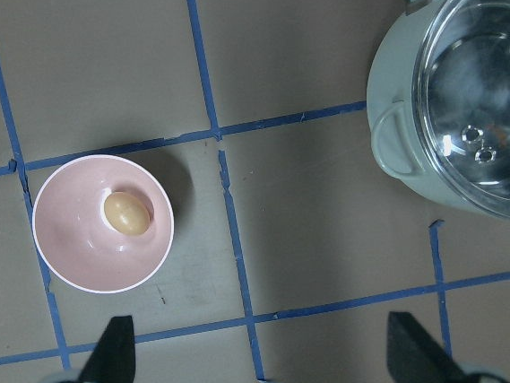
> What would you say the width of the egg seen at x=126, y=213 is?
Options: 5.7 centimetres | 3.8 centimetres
5.7 centimetres
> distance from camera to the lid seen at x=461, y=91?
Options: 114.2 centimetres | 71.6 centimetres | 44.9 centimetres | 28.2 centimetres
44.9 centimetres
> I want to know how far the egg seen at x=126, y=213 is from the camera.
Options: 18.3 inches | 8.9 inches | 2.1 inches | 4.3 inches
18.3 inches
